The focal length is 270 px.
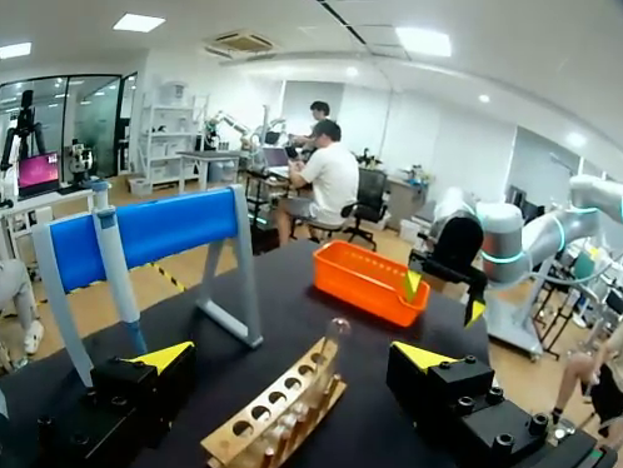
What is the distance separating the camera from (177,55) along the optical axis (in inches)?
140.71

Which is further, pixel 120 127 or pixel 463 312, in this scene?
pixel 120 127

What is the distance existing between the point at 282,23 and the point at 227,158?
1.938 metres

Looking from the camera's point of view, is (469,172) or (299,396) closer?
(299,396)

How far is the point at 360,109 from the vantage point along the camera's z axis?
5.094 m

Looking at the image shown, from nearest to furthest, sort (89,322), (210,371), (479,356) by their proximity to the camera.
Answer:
(210,371)
(479,356)
(89,322)

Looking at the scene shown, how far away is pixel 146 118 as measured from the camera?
11.677 ft

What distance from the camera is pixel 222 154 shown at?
3.189m

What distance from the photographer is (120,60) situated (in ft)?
11.180

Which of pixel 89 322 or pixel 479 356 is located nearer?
pixel 479 356

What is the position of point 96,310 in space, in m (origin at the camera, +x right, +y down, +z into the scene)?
(-1.367, 0.477, 1.239)

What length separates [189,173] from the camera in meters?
4.536

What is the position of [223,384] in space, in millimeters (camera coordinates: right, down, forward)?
(-134, 233, 347)

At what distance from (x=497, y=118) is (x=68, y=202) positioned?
7.370m

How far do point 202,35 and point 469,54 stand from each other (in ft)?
11.945

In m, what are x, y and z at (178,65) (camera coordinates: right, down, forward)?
(-2.342, -3.145, 3.697)

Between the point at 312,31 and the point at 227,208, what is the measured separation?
11.783 feet

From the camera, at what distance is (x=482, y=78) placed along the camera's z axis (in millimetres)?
2589

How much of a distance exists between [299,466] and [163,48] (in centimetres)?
532.4

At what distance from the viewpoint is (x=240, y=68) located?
479.8 centimetres

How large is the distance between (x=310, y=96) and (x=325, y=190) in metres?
4.533

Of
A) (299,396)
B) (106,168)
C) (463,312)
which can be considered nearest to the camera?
(299,396)

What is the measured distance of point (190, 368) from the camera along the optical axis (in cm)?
9.1
